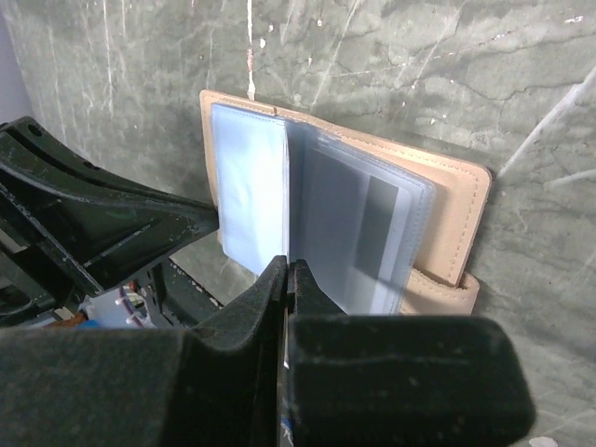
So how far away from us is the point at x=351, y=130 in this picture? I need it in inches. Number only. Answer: 5.9
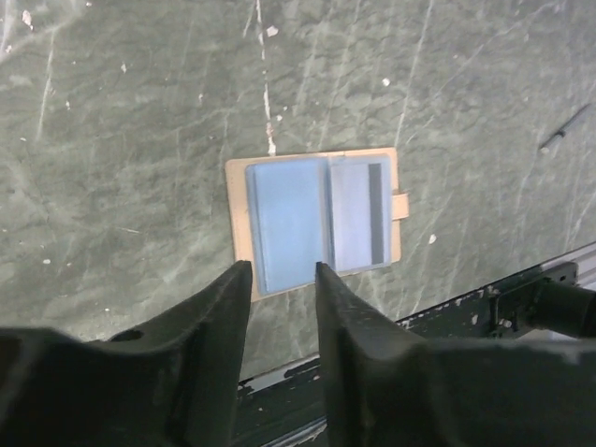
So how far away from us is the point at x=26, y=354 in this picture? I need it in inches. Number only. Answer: 1.5
